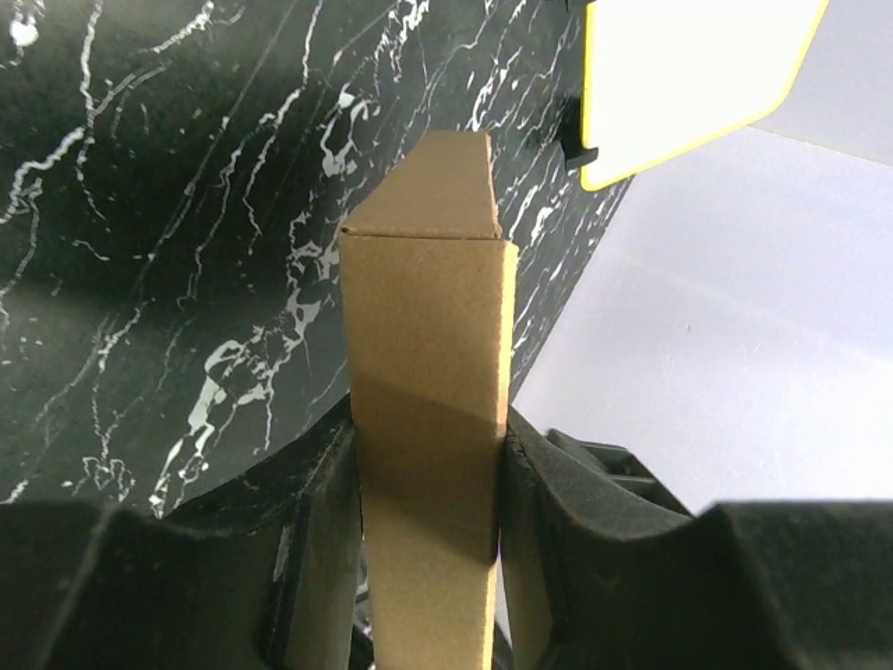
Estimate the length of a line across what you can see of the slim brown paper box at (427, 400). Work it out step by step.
Actual size: about 3.2 cm
Endpoints: (352, 400), (507, 400)
Size in pixels = 507 - 352 = 155 px
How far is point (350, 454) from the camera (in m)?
0.11
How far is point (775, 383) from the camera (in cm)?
69.2
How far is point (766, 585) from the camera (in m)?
0.03
